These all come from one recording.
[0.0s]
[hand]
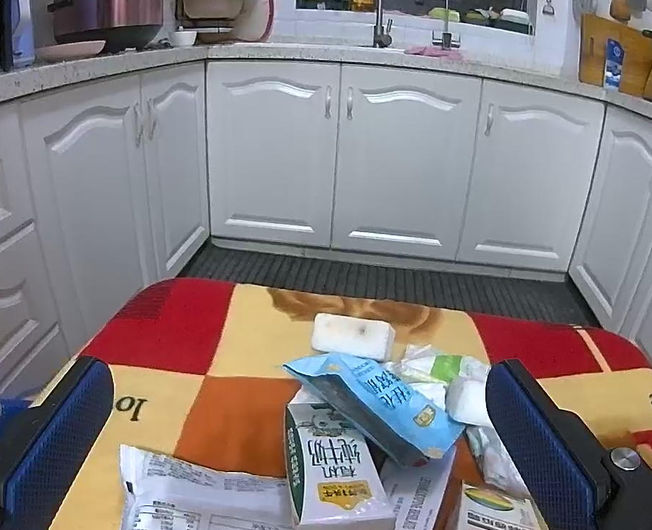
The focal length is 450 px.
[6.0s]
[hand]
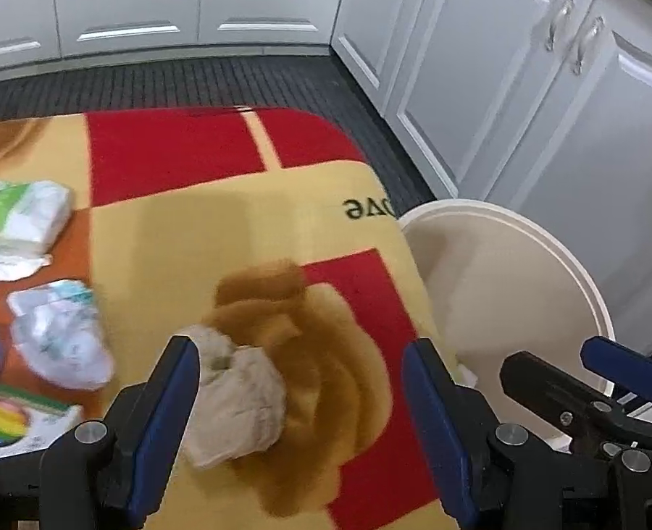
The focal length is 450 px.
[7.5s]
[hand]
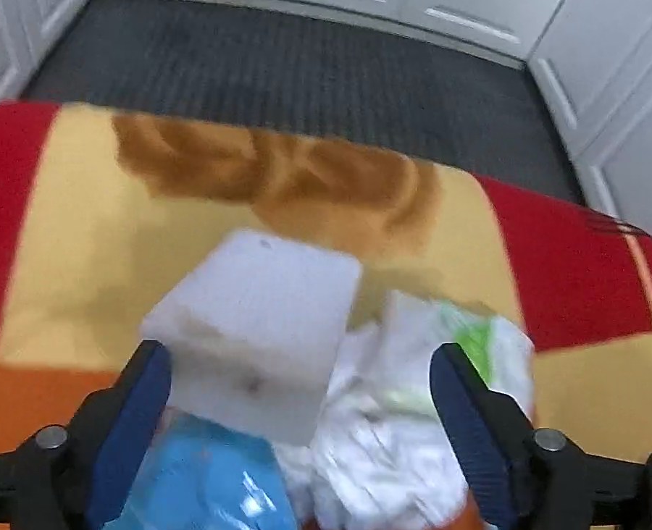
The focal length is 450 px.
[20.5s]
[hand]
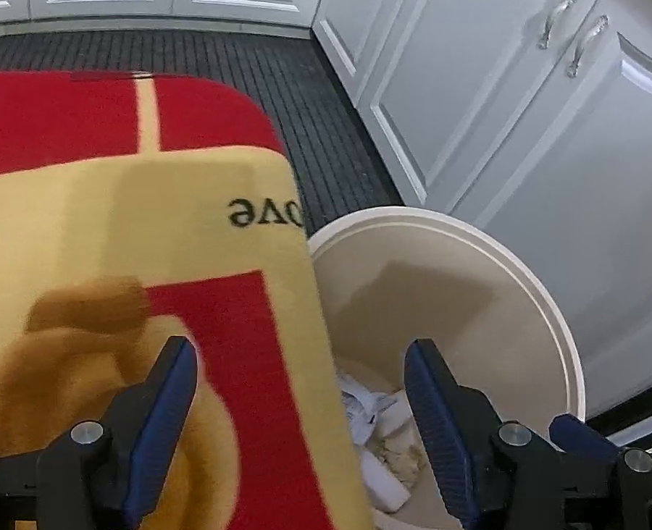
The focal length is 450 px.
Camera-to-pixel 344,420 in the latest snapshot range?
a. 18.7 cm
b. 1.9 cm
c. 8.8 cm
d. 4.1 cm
a.
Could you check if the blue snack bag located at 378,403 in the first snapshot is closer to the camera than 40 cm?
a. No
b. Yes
b.
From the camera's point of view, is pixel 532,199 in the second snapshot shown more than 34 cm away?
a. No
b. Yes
b.
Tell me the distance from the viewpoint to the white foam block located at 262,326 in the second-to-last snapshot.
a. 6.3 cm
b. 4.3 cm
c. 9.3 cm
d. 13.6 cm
d.
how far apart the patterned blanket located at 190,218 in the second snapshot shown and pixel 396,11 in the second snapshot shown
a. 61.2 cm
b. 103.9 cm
b.
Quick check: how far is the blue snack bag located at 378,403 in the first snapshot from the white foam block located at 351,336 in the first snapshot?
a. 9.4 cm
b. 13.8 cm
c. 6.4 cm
c.
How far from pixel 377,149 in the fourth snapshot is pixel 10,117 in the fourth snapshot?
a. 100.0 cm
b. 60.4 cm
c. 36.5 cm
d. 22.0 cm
a.
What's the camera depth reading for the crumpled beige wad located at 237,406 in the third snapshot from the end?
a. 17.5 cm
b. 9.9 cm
a.
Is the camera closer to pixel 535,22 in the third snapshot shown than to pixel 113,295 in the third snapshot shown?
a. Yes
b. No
b.
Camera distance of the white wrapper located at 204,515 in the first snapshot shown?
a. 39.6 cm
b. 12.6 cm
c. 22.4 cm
c.
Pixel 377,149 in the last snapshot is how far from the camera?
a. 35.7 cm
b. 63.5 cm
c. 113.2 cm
c.
